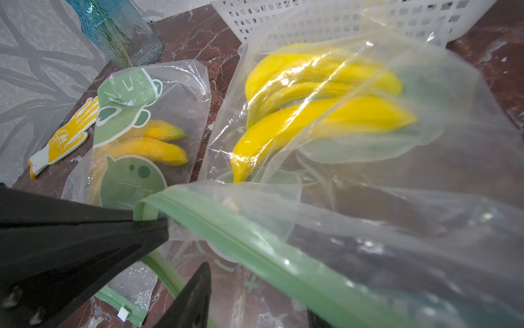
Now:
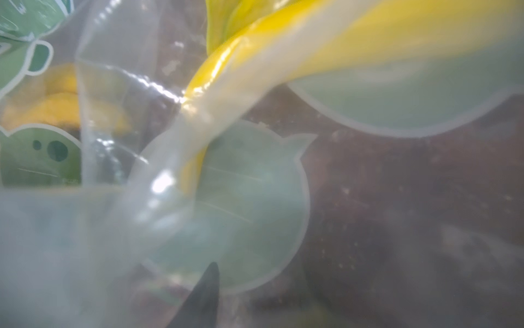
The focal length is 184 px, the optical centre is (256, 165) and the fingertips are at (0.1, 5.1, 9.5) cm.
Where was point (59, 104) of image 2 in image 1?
[148, 144]
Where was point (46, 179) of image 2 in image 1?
[132, 188]
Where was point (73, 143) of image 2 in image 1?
[153, 168]
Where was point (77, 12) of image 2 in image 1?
[166, 94]
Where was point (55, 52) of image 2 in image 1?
[151, 116]
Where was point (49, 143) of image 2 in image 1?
[139, 167]
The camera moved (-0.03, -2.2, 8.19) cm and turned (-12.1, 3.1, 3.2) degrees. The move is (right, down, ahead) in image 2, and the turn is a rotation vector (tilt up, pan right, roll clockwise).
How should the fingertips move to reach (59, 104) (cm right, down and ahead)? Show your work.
In image 1: (148, 144)
Lens distortion: small
With the camera's turn undone = (148, 144) rotated by (12.1, -3.1, -3.2) degrees = (127, 109)
Parallax in x = 127 - 59 = 68 px
Pixels from centre = 127 - 256 = -129 px
Depth = (focal length × move right - pixels from centre × move ahead) / parallax = (184 × (-0.03) - (-129) × 8.19) / 68 = (-5.52 - (-1056.51)) / 68 = 1050.99 / 68 = 15.5 cm
Right of the camera ≈ -16.6 cm
Down from the camera ≈ -4.8 cm
From the fingertips = (right, down, depth) - fingertips = (-16.6, -4.8, 15.5) - (0.1, 5.1, 9.5) = (-16.7, -9.9, 6.0) cm
Between the fingers? no
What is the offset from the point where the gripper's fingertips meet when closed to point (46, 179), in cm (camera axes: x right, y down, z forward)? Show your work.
In image 1: (132, 188)
Lens distortion: small
With the camera's turn undone = (132, 188) rotated by (12.1, -3.1, -3.2) degrees = (119, 157)
Parallax in x = 119 - 46 = 73 px
Pixels from centre = 119 - 256 = -137 px
Depth = (focal length × move right - pixels from centre × move ahead) / parallax = (184 × (-0.03) - (-137) × 8.19) / 73 = (-5.52 - (-1122.03)) / 73 = 1116.51 / 73 = 15.3 cm
Right of the camera = (x - centre x) × depth / focal length = (46 - 256) × 15.3 / 184 = -17.5 cm
Down from the camera = (y - centre y) × depth / focal length = (179 - 165) × 15.3 / 184 = 1.2 cm
From the fingertips = (right, down, depth) - fingertips = (-17.5, 1.2, 15.3) - (0.1, 5.1, 9.5) = (-17.6, -3.9, 5.8) cm
Between the fingers? no
